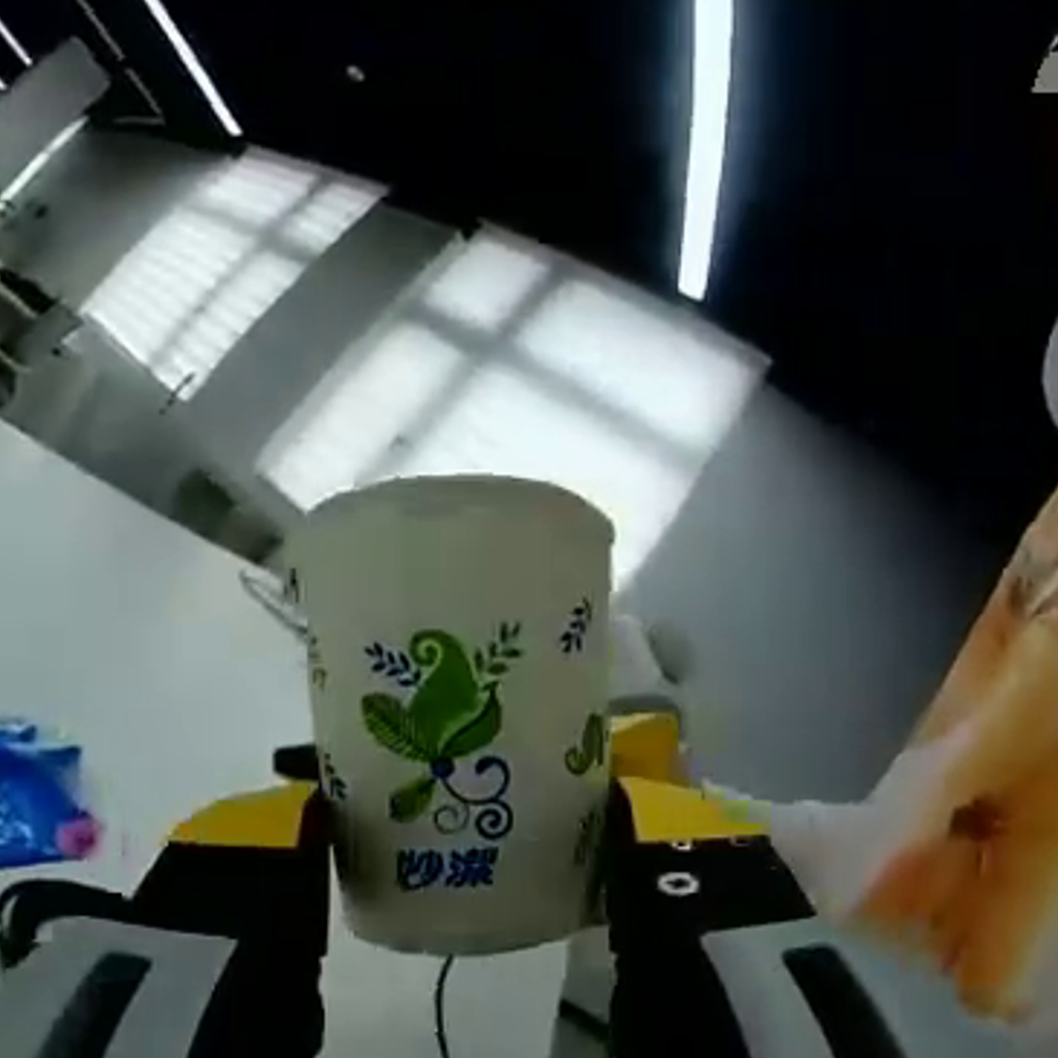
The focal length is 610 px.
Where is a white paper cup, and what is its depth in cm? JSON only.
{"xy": [450, 592], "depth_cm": 9.3}
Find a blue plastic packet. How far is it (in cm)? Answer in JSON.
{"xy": [4, 810], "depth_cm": 24.0}
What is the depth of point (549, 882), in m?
0.091
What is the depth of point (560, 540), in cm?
9.9
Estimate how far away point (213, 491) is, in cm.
214.9
